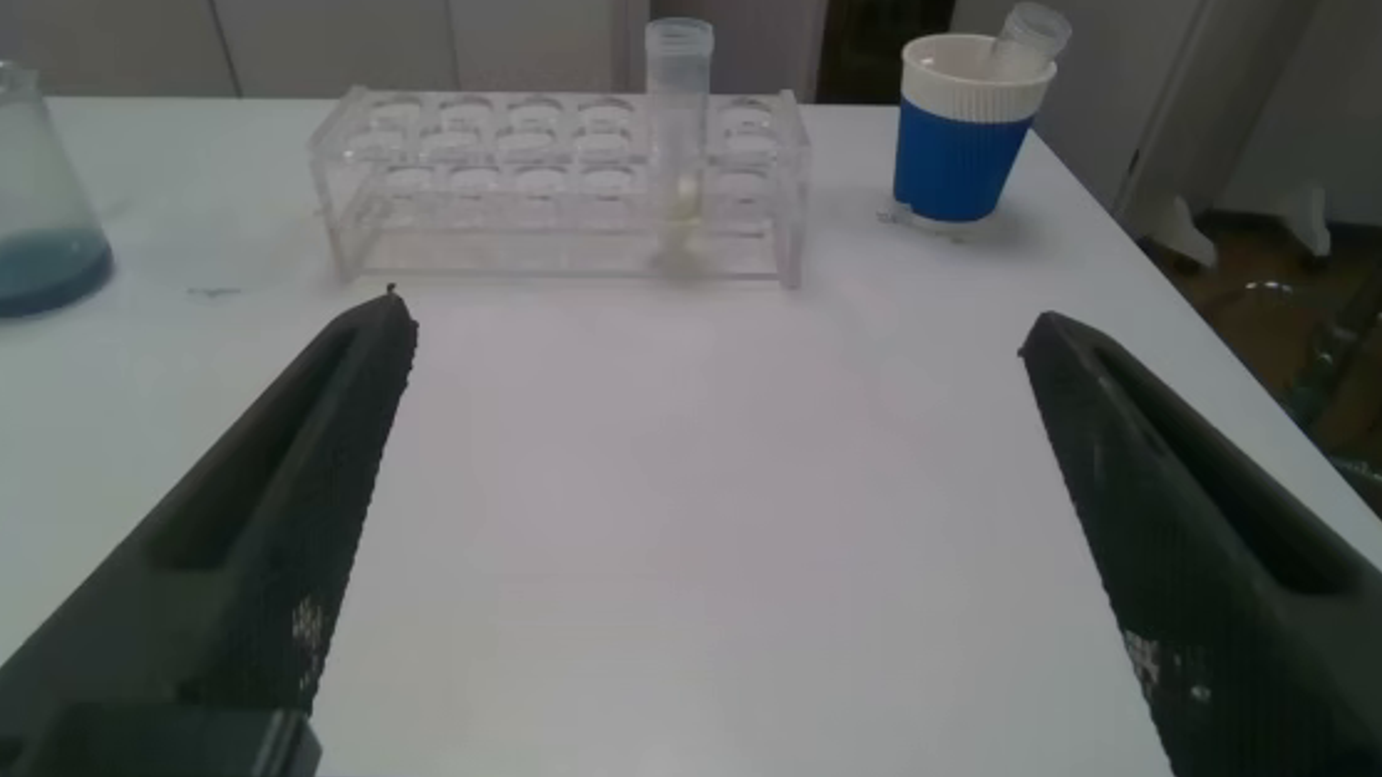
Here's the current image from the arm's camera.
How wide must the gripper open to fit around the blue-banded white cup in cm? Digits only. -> 6
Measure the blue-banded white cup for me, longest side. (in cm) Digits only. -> 11
